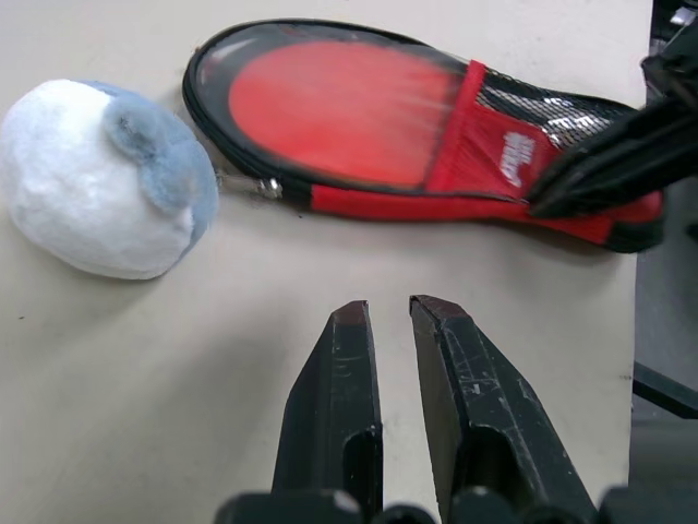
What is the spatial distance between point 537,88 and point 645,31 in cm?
21.3

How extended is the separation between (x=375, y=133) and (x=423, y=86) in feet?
0.170

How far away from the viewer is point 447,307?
0.087 metres

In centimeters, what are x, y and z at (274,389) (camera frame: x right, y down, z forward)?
(-2.8, 4.6, 15.9)

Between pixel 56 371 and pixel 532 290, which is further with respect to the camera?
pixel 532 290

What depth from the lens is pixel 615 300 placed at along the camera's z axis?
20.7 cm

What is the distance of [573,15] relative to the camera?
1.168 ft

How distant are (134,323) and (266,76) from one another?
0.480 feet

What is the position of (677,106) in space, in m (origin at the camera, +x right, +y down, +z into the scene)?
(0.128, -0.062, 0.166)

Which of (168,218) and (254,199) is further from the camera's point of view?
(254,199)

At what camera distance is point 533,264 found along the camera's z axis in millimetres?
211

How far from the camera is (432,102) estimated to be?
0.240 m

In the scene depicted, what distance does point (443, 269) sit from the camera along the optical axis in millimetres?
201

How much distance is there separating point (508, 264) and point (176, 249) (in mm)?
150

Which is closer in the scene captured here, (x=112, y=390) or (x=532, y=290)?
(x=112, y=390)

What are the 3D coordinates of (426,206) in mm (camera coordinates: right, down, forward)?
(36, -26, 200)

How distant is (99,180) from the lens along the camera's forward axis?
13.6cm

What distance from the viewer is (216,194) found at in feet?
0.550

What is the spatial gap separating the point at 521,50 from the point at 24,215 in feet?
1.062

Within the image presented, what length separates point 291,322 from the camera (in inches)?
6.90

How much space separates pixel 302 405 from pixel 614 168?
0.571 ft
